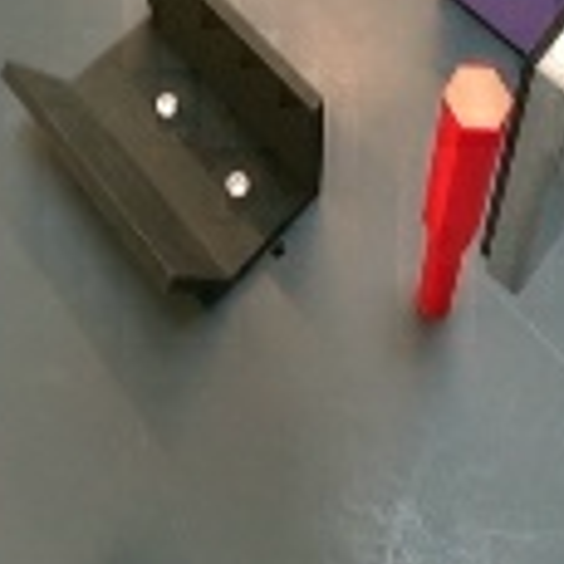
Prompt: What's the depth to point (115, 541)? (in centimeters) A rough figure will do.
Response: roughly 30cm

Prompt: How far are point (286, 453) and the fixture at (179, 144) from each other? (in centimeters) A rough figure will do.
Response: roughly 12cm

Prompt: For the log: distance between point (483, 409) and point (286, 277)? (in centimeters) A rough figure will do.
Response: roughly 9cm

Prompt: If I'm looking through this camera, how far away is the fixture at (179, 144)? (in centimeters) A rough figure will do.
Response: roughly 36cm

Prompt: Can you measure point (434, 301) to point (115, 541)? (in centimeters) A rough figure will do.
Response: roughly 15cm

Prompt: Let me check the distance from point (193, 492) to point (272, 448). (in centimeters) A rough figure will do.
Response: roughly 3cm

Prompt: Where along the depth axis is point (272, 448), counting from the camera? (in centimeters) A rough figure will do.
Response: roughly 31cm

